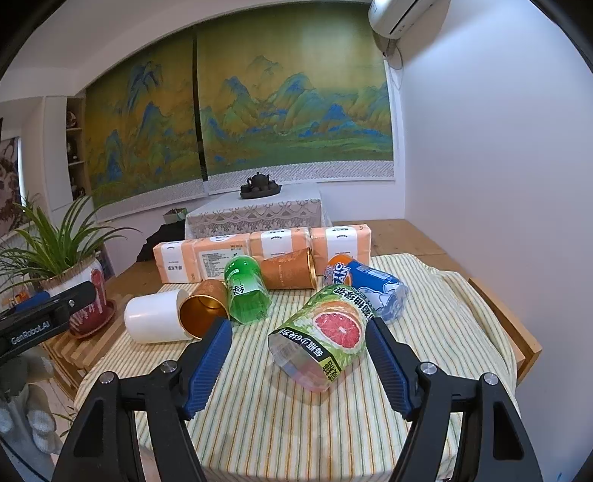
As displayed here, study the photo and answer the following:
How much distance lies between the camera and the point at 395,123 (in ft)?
5.063

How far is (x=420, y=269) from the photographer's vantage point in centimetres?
43.1

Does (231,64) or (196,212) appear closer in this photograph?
(196,212)

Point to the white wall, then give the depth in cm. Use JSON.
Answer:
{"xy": [485, 186], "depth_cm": 77.1}

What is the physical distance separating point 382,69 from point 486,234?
4.775 ft

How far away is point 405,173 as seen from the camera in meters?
1.660

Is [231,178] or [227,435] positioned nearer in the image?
[227,435]

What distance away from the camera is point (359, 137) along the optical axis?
5.296 feet

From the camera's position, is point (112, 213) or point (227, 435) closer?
point (227, 435)

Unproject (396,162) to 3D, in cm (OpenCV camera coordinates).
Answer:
(79.1, -63.7, 165.7)

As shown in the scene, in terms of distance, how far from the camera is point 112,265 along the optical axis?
2.072 metres

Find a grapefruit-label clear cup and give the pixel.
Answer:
(319, 337)

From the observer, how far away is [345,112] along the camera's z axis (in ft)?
5.076

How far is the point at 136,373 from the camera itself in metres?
0.226

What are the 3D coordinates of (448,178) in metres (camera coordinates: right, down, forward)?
(0.855, -0.371, 1.077)

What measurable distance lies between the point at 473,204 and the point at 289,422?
1176 millimetres

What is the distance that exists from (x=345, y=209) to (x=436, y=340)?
1.633 m

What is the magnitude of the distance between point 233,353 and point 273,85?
181.2cm

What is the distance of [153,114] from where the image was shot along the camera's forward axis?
1542 mm
